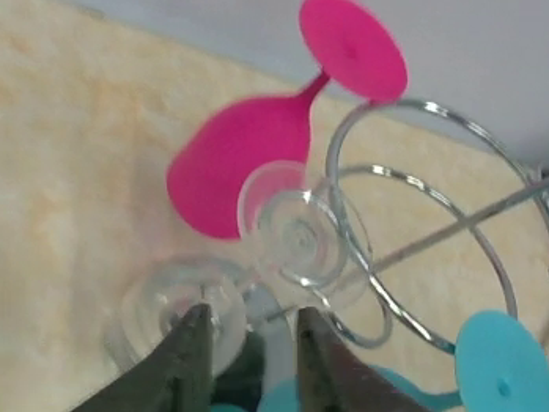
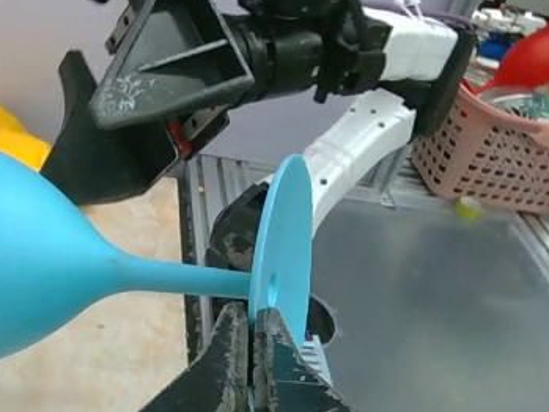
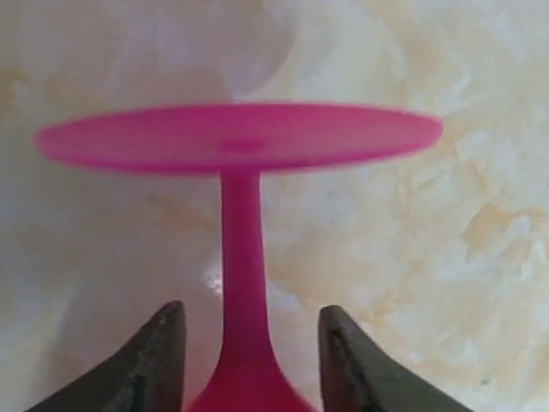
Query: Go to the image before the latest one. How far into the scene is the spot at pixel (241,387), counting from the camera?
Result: 9.6 cm
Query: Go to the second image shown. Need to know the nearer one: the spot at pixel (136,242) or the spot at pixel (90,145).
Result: the spot at pixel (90,145)
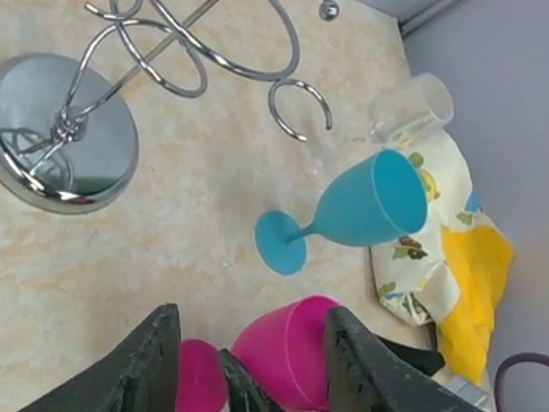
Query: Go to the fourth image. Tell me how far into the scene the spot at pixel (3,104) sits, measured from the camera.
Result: 49.2 cm
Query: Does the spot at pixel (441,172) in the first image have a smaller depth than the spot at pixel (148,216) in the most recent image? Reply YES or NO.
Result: NO
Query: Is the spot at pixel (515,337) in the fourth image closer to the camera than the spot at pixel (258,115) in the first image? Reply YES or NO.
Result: NO
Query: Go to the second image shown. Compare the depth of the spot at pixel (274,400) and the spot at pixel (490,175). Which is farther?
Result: the spot at pixel (490,175)
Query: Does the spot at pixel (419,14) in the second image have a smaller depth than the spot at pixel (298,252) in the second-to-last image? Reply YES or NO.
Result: NO
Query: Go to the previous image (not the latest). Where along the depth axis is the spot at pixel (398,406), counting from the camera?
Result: 8.6 cm
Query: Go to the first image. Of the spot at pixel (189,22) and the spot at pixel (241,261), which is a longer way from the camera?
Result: the spot at pixel (189,22)
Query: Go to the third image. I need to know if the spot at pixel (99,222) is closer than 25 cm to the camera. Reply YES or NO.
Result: YES
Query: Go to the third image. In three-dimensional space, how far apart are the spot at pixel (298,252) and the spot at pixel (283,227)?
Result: 0.9 cm
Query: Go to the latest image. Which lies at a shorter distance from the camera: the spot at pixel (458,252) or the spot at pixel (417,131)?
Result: the spot at pixel (417,131)
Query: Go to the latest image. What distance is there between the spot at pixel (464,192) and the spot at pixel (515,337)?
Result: 23.6 cm
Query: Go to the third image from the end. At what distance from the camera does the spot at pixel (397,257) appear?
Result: 81.8 cm
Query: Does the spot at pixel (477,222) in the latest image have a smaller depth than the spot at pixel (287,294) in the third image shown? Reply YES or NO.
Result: NO
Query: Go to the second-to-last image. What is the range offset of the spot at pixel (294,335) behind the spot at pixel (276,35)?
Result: 2.5 cm
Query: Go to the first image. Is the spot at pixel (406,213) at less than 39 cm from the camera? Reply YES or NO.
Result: NO
